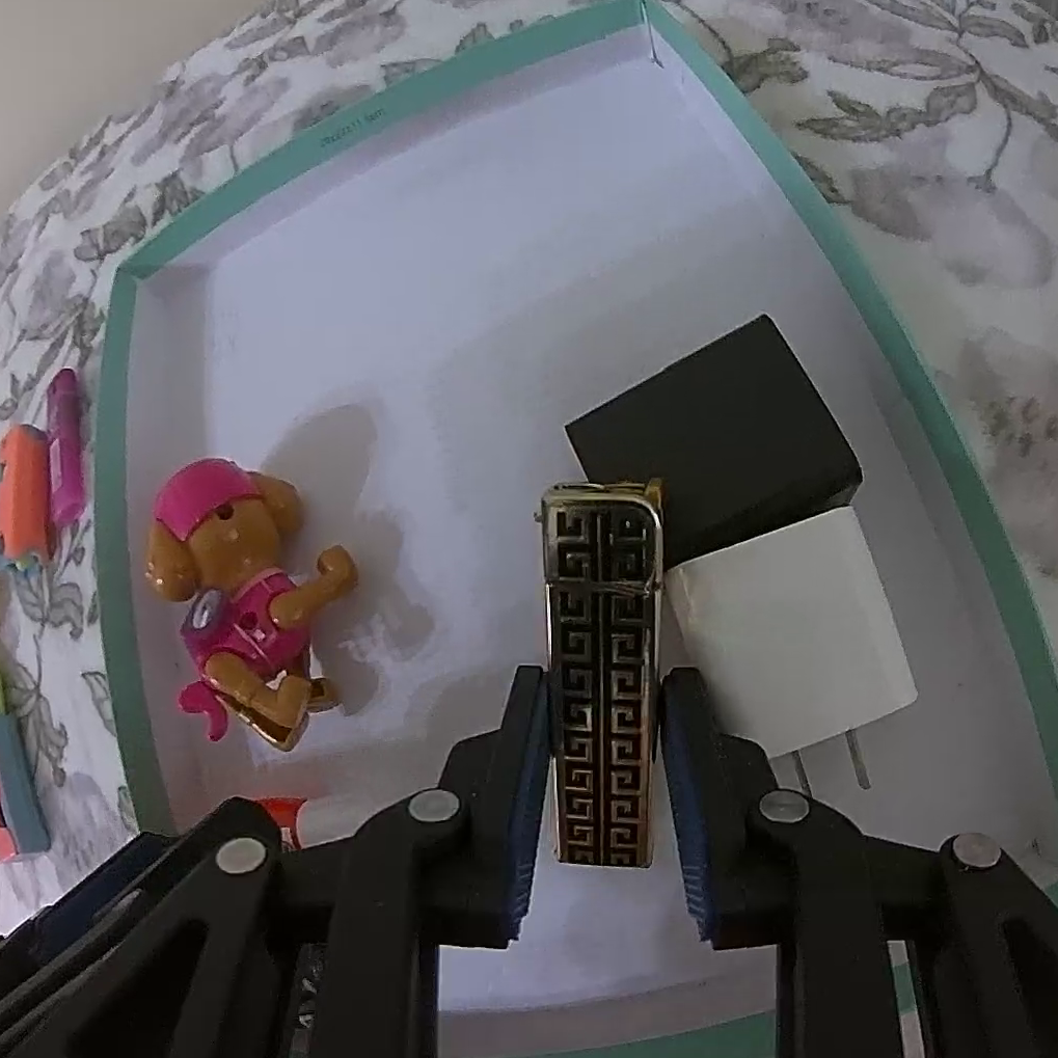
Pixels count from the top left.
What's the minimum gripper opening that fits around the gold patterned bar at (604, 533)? The estimated width of the gold patterned bar at (604, 533) is 1.9 centimetres.
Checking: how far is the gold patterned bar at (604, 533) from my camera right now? The camera sees the gold patterned bar at (604, 533) at a depth of 10.8 centimetres.
